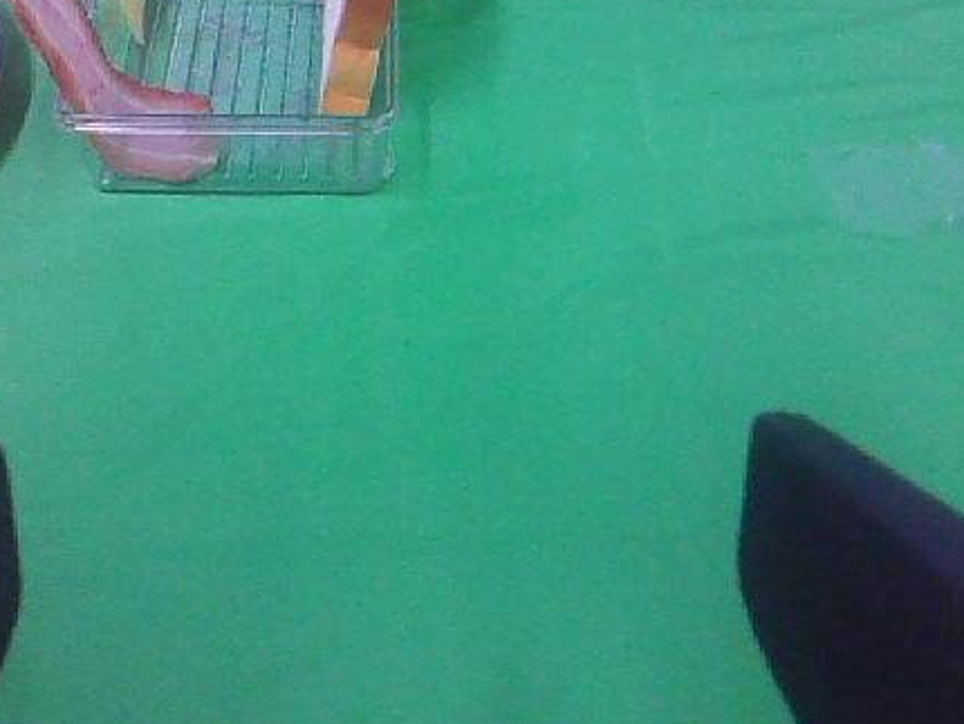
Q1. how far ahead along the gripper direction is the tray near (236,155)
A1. I'd say 332mm.

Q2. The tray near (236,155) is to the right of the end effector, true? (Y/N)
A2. N

